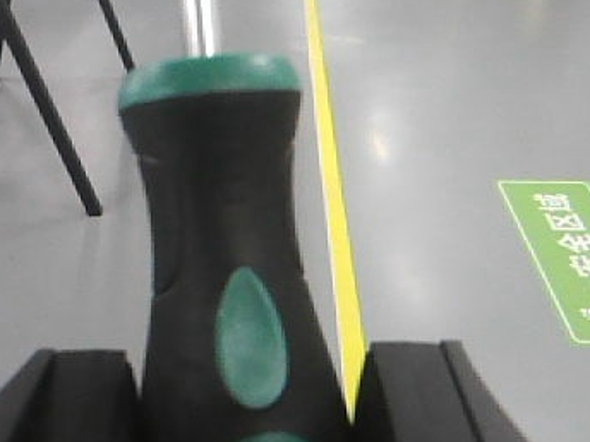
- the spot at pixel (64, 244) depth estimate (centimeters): 208.5
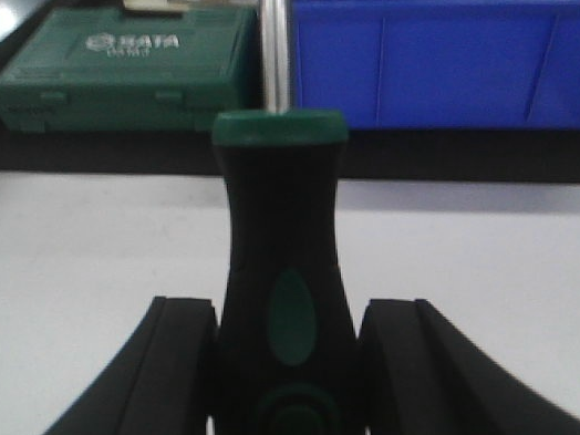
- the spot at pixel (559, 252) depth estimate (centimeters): 60.7
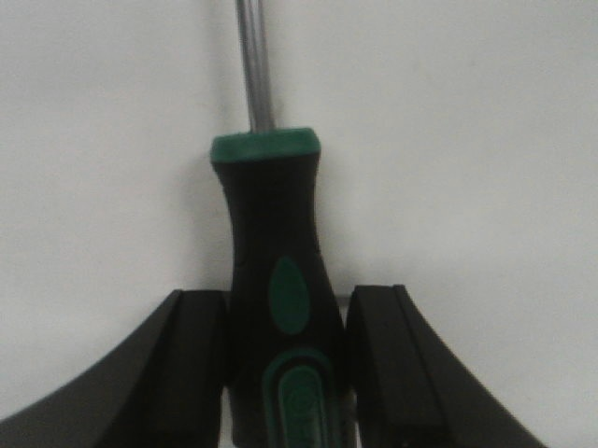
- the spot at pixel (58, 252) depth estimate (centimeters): 11.4
